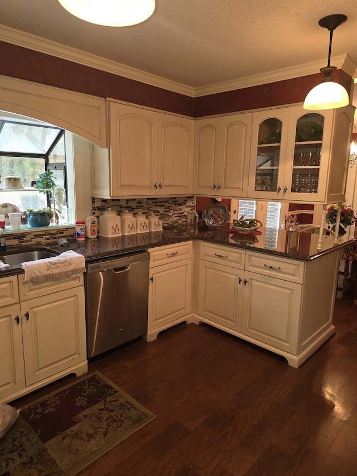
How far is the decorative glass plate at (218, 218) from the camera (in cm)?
351.4
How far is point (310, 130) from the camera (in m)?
2.699
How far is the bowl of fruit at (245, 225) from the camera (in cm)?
315.0
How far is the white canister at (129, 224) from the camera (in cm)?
305.9
